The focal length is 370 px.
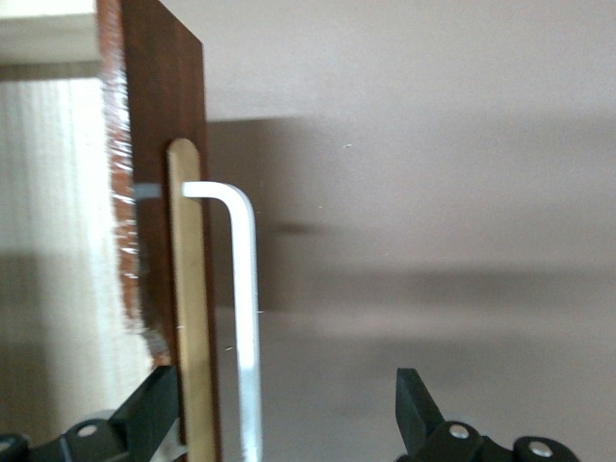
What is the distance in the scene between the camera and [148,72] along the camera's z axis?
14.9 centimetres

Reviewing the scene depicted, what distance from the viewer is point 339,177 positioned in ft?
1.037

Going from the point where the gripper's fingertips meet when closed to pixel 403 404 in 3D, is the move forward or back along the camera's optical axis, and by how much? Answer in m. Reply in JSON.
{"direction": "back", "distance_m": 0.029}

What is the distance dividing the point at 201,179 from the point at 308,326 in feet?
0.663

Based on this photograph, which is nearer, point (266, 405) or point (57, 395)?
point (57, 395)

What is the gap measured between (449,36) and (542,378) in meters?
0.290

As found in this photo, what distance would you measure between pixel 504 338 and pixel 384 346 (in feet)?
0.329

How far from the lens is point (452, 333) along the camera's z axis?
0.318 meters

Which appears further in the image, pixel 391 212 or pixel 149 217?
pixel 391 212

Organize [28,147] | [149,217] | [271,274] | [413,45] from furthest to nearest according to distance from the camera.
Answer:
[271,274]
[413,45]
[28,147]
[149,217]

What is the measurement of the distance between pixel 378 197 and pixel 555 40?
173mm

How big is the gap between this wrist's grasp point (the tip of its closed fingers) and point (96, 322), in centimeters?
13.4

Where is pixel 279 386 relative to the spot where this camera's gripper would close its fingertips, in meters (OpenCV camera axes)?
(-0.019, 0.080, 0.187)

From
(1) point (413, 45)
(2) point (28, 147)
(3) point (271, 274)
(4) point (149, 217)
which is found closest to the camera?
(4) point (149, 217)

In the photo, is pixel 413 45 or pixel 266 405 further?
pixel 266 405

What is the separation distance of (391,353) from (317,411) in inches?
3.58

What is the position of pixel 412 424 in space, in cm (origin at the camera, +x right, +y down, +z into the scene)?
(3.4, 6.3, 12.3)

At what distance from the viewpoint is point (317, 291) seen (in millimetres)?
332

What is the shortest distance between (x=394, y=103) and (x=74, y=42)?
21.9cm

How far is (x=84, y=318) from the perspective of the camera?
22.6cm

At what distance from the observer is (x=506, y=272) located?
0.304 m

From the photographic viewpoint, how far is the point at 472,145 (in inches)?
11.62

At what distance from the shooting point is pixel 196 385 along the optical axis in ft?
0.534

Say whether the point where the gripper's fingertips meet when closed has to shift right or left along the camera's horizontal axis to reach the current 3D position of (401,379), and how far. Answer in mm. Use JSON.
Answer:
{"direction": "right", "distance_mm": 44}

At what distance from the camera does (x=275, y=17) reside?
0.306 meters

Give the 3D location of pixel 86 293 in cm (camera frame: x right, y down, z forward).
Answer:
(-13.6, 3.5, 22.4)

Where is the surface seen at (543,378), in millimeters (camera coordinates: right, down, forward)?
(195, 121, 311)
